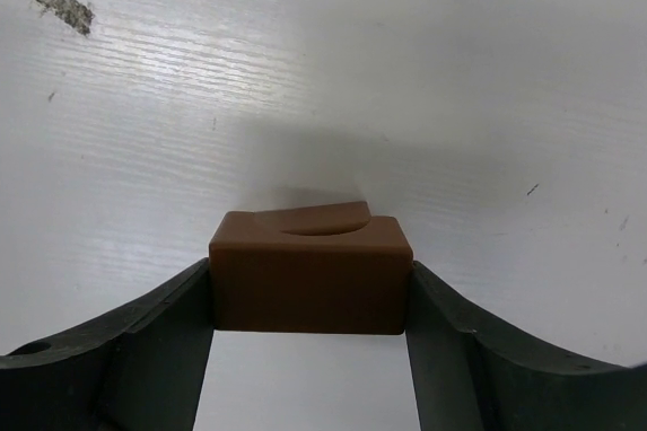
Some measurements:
Give the distance from the end effector fingertips to the reddish-brown wooden arch block at 323,267. No need to be exact. -> roughly 2 cm
